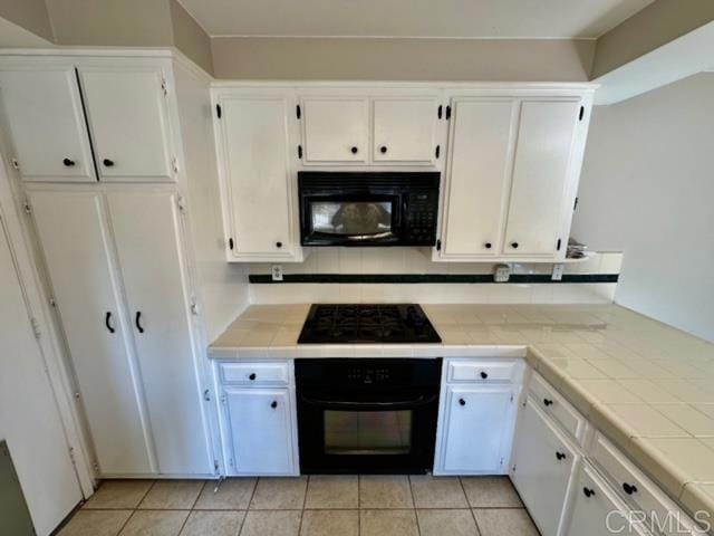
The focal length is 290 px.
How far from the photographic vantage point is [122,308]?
4.75ft

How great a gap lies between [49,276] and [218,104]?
1.18 metres

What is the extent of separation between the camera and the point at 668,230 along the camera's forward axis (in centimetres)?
196

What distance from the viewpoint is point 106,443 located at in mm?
1626

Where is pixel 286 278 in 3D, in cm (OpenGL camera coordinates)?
(-51, -8, -210)

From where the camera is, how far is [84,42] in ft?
3.93

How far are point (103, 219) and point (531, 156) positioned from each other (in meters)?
2.20

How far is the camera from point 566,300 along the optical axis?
7.01ft

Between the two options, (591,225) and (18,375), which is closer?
(18,375)

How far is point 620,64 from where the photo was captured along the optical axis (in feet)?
4.70

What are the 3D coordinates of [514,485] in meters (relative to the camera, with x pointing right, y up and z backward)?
(0.91, -1.25, -1.69)

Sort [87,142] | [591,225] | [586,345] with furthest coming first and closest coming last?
1. [591,225]
2. [586,345]
3. [87,142]

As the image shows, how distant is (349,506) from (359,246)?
57.3 inches

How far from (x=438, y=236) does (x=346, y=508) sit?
163 cm

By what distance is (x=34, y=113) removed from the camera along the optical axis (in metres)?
1.25

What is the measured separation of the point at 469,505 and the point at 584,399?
1002 millimetres

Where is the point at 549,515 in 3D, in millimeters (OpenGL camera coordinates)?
(899, -1154, -1366)

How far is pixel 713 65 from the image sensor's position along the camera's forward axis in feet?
4.79

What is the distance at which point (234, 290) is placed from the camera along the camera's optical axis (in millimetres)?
1867

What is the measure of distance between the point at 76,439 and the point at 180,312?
3.16ft

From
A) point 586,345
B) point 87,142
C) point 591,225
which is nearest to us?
point 87,142

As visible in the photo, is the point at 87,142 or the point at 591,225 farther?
the point at 591,225

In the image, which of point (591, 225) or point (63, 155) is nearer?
point (63, 155)
